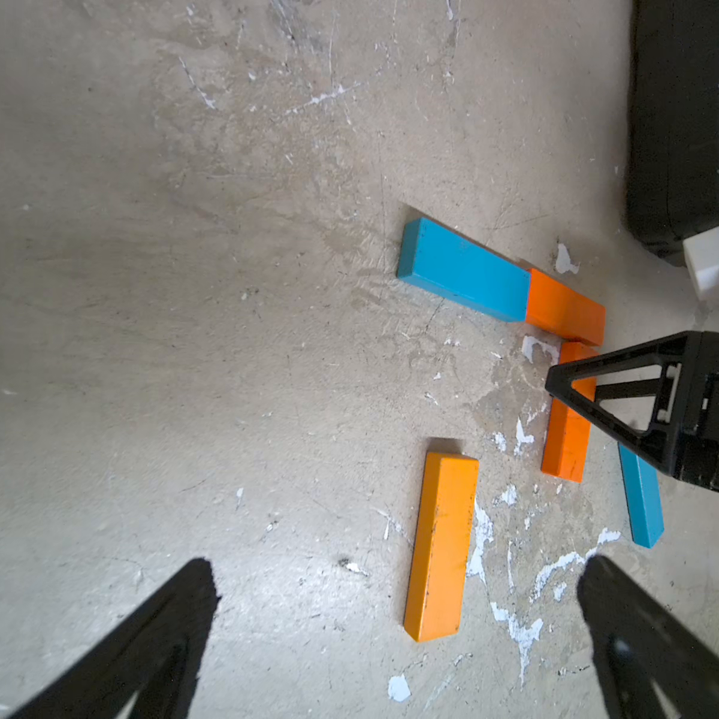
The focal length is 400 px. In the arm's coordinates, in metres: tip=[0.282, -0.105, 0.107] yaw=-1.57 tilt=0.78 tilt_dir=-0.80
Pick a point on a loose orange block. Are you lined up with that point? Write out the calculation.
Loose orange block: pixel (443, 547)
Where the gripper would land if it went straight down: (272, 486)
Offset right in the picture ≈ 0.086 m
Offset up in the picture ≈ -0.040 m
Picture right, in the arm's axes = (cos(yaw), sin(yaw)) = (cos(-1.57), sin(-1.57)) = (0.001, -1.000)
Picture up, in the arm's axes = (-sin(yaw), cos(yaw)) = (1.000, 0.001)
Move = offset right × picture right + offset up × picture up = 0.086 × (0.001, -1.000) + (-0.040) × (1.000, 0.001) = (-0.040, -0.086) m
Target = tip + move = (0.282, -0.105) + (-0.040, -0.086) = (0.242, -0.191) m
Distance to move = √((-0.040)² + (-0.086)²) = 0.095 m
Lined up (within 0.02 m)? 0.095 ≥ 0.02, so no
